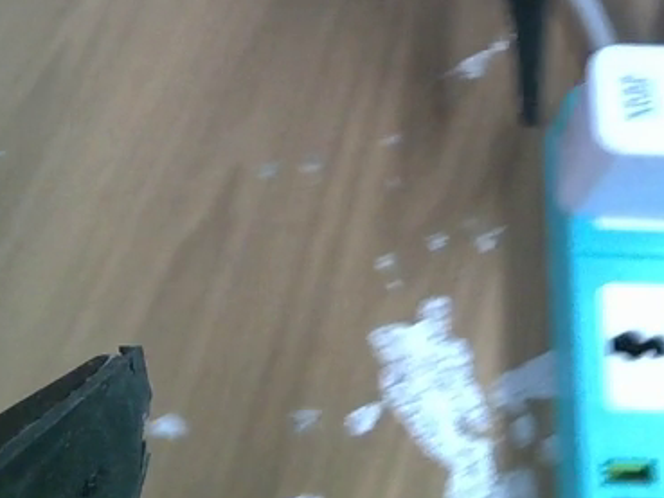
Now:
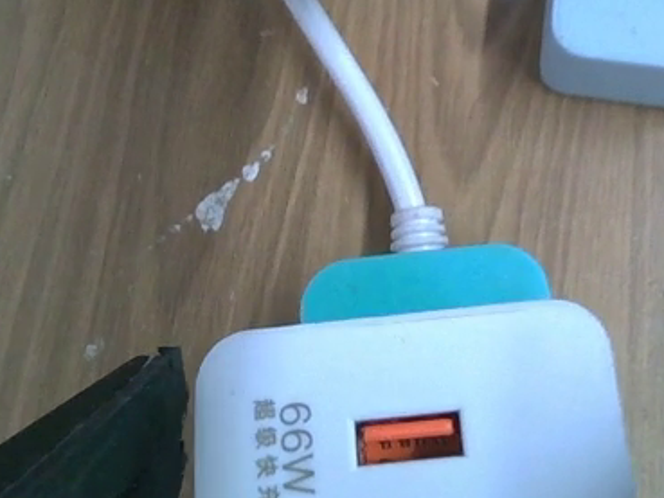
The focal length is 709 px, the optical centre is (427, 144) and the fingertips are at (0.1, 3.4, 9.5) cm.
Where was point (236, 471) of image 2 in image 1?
[613, 103]
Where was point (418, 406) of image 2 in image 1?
out of view
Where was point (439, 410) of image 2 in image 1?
out of view
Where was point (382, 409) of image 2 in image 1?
out of view
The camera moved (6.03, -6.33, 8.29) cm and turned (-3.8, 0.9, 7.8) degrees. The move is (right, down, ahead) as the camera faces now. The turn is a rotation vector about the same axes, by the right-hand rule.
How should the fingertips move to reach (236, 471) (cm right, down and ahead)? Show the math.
Same point in image 1: (613, 103)
Lens distortion: small
Without the rotation = (613, 103) rotated by (3.8, -0.9, -7.8) degrees = (592, 32)
Parallax in y = 32 - 471 = -439 px
Pixels from centre = 32 - 144 = -112 px
Depth = (focal length * move down - pixels from centre * move ahead) / parallax = (709 * (-6.33) - (-112) * 8.29) / (-439) = (-4487.97 - (-928.48)) / (-439) = -3559.49 / (-439) = 8.1 cm
Right of the camera = (x - centre x) * depth / focal length = (236 - 427) * 8.1 / 709 = -2.2 cm
Down from the camera = (y - centre y) * depth / focal length = (471 - 144) * 8.1 / 709 = 3.7 cm
Offset = (right, down, depth) - fingertips = (-2.2, 3.7, 8.1) - (0.1, 3.4, 9.5) = (-2.3, 0.3, -1.4) cm
Between the fingers? maybe
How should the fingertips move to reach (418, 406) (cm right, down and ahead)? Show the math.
Same point in image 1: out of view, so can't triangulate
Depth by eye: about 8.2 cm
Right of the camera = (x - centre x) * depth / focal length = (418 - 427) * 8.2 / 709 = -0.1 cm
Down from the camera = (y - centre y) * depth / focal length = (406 - 144) * 8.2 / 709 = 3.0 cm
Offset = (right, down, depth) - fingertips = (-0.1, 3.0, 8.2) - (0.1, 3.4, 9.5) = (-0.2, -0.4, -1.3) cm
Between the fingers? yes
